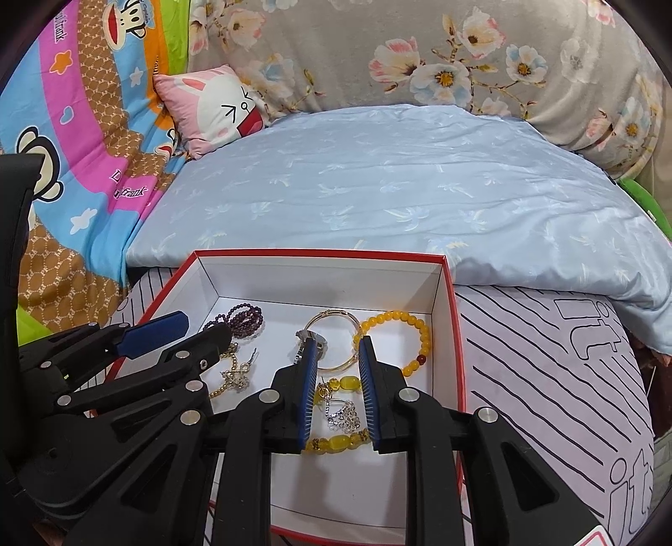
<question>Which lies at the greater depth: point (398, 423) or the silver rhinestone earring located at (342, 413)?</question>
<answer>the silver rhinestone earring located at (342, 413)</answer>
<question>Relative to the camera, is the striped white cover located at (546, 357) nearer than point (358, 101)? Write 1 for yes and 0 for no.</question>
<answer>1</answer>
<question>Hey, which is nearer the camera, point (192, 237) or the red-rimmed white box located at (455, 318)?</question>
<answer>the red-rimmed white box located at (455, 318)</answer>
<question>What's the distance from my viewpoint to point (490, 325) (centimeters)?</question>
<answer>about 20cm</answer>
